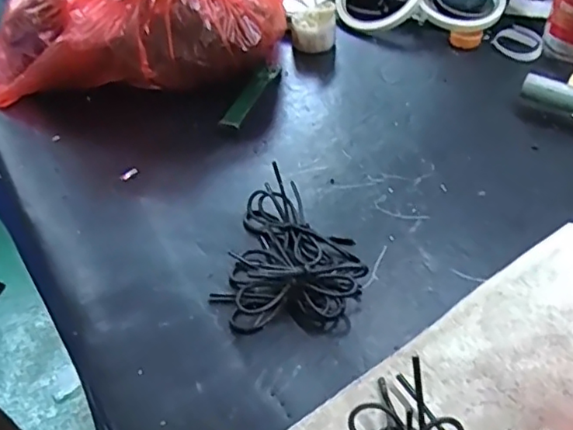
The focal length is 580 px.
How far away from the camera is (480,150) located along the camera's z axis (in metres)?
0.461

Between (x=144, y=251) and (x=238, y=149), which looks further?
(x=238, y=149)

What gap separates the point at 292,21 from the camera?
1.833 ft

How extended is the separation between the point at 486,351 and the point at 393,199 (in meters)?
0.145

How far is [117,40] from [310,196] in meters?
0.193

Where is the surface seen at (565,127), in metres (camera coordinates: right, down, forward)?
(0.230, -0.072, 0.480)

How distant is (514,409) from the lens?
0.935ft

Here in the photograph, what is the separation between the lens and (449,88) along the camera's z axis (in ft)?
1.708

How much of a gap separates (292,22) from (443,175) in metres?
0.226

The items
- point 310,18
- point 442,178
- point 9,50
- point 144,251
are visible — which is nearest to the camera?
point 144,251

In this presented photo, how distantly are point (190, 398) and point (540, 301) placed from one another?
0.201 m

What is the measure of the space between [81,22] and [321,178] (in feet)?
0.706

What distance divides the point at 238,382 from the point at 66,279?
0.134m

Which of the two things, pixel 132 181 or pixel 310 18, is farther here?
pixel 310 18

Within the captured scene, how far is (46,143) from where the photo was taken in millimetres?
476

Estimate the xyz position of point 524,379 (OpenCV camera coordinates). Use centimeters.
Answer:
(12.0, 8.3, 29.5)

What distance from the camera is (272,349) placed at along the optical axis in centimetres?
33.9

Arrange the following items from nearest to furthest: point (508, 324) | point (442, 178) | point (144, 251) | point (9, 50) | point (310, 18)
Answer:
point (508, 324), point (144, 251), point (442, 178), point (9, 50), point (310, 18)

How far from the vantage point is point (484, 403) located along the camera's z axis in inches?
11.30

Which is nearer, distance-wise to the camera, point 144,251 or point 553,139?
point 144,251

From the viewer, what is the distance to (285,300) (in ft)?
1.162

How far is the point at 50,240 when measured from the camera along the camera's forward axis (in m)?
0.396

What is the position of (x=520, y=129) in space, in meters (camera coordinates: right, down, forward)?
(0.191, -0.070, 0.477)
